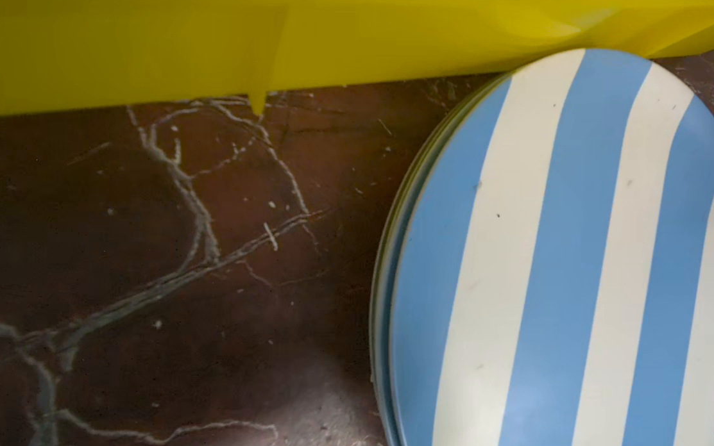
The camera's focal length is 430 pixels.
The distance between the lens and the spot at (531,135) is 14.7 cm.
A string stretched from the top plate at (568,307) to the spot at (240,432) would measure 12.5 cm.
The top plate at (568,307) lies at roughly 15.2 cm from the camera.
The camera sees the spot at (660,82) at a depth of 16.1 cm.
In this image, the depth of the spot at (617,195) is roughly 15.9 cm.
